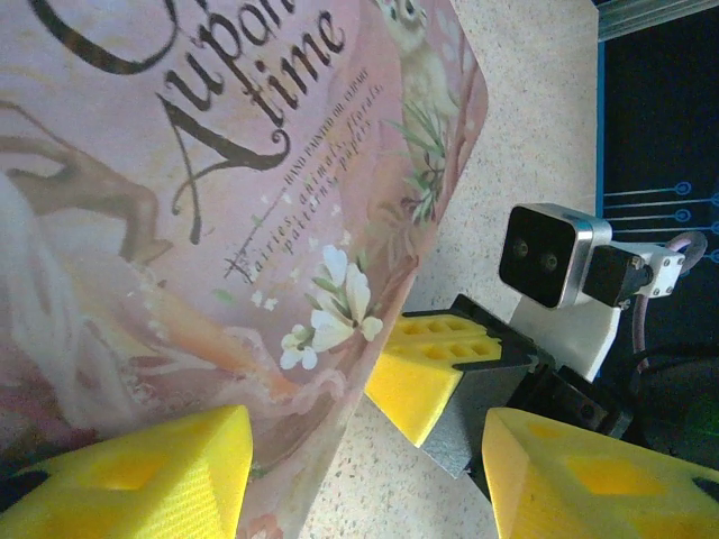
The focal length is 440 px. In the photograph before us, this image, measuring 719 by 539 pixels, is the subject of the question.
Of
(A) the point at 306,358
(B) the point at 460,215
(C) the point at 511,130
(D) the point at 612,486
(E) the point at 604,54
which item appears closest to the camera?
(D) the point at 612,486

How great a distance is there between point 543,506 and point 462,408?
0.109m

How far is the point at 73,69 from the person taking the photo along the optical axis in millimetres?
74

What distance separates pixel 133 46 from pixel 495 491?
0.109m

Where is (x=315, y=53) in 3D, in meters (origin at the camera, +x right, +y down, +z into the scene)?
(-0.011, -0.056, 0.113)

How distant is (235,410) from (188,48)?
0.073 m

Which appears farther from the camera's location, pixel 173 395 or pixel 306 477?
pixel 306 477

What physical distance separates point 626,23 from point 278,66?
0.717 meters

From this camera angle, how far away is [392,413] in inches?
6.63

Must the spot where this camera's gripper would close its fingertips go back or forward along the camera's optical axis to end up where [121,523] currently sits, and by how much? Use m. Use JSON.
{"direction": "back", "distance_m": 0.040}

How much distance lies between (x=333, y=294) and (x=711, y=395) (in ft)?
0.643

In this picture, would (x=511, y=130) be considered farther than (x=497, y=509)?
Yes

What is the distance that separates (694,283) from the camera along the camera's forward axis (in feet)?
1.894

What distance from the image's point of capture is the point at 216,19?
92mm

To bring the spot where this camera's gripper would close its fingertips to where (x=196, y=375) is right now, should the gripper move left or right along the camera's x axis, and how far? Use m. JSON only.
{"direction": "left", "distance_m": 0.036}

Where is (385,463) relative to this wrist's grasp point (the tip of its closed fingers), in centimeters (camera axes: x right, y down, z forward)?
(1.5, 8.8, 18.0)

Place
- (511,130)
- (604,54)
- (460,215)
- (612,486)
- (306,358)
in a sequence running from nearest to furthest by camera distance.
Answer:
(612,486)
(306,358)
(460,215)
(511,130)
(604,54)

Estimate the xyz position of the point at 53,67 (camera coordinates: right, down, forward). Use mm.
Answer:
(-51, -33, 72)

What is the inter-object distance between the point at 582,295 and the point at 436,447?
0.304ft

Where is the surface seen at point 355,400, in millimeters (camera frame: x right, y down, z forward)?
(-1, 39, 131)

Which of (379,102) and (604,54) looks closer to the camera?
(379,102)

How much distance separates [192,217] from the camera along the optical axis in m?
0.091

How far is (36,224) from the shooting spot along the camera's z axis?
0.233ft

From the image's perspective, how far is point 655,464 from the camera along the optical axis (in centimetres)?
6.5

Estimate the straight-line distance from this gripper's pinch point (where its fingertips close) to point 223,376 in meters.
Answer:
0.033

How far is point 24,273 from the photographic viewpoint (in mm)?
70

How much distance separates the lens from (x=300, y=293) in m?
0.113
